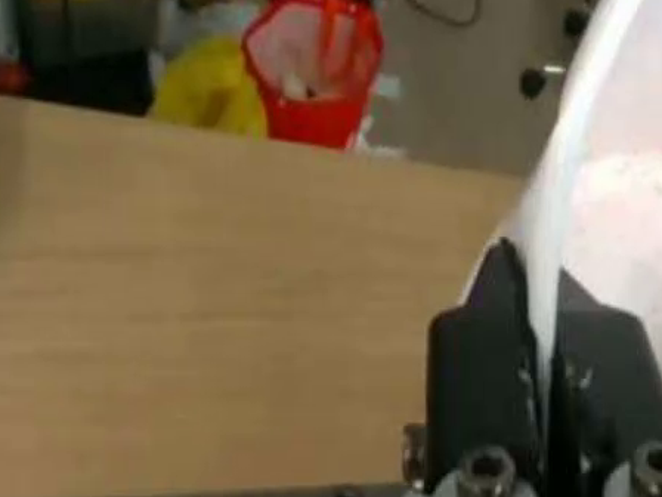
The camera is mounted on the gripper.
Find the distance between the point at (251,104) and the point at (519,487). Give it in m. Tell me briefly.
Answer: 1.22 m
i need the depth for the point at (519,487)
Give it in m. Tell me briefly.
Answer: Somewhere near 0.09 m.
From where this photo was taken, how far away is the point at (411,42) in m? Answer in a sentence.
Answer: The camera is 2.20 m from the point at (411,42).
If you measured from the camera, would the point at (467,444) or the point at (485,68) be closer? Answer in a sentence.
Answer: The point at (467,444) is closer.
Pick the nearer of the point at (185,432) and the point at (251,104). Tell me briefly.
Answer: Closer: the point at (185,432)
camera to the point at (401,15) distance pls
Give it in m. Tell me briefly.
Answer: Roughly 2.25 m from the viewpoint.
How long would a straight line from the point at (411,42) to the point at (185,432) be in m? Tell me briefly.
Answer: Approximately 1.79 m.
